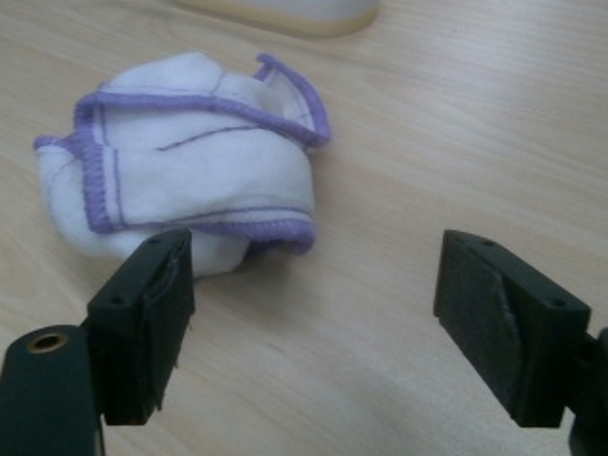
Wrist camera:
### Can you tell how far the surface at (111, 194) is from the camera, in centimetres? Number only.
13.5

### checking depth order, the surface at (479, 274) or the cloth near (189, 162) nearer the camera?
surface at (479, 274)

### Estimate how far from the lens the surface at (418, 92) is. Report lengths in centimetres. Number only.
22.4

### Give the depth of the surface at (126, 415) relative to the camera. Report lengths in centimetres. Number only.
6.7

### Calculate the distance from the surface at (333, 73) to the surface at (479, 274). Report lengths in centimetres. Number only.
18.6

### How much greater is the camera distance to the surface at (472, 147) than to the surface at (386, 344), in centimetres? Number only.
5.1

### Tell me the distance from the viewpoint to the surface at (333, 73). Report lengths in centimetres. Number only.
23.9

